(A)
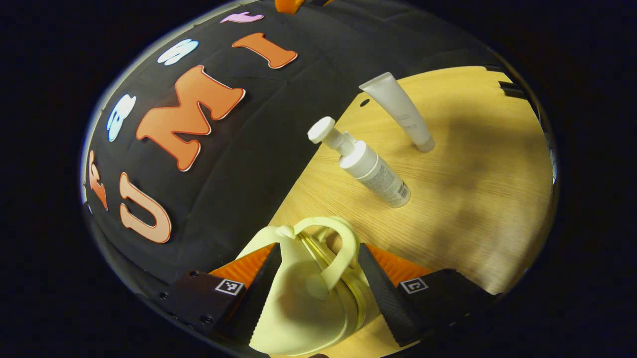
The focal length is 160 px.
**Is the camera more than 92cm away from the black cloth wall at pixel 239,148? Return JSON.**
{"value": false}

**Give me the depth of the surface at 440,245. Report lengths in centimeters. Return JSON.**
{"value_cm": 15.7}

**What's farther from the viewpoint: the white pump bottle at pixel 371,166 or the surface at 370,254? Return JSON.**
{"value": "white pump bottle at pixel 371,166"}

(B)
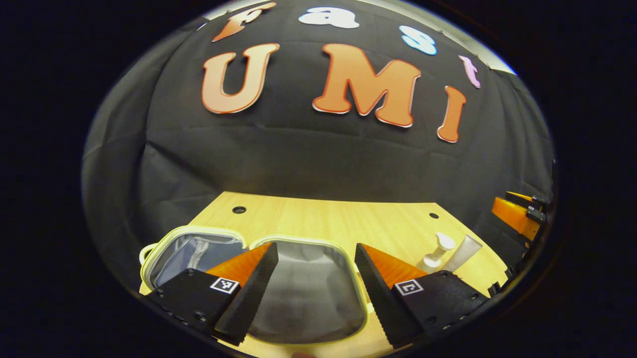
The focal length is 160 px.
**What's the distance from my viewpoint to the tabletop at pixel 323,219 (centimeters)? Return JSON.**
{"value_cm": 57.7}

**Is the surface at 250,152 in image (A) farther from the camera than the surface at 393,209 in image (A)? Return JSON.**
{"value": true}

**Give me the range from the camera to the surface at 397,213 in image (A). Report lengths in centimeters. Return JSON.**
{"value_cm": 25.3}

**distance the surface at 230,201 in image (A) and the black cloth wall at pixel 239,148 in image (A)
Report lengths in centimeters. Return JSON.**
{"value_cm": 23.2}

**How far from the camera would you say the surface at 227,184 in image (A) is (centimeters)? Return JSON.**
{"value_cm": 53.0}

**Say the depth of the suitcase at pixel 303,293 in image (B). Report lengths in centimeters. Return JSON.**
{"value_cm": 25.1}

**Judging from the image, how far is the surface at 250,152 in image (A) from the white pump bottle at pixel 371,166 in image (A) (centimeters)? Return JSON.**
{"value_cm": 49.5}

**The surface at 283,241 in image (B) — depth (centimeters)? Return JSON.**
{"value_cm": 35.8}

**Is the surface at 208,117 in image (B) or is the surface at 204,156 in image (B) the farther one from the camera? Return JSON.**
{"value": "surface at 204,156 in image (B)"}

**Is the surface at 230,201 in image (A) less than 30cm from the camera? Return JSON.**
{"value": false}

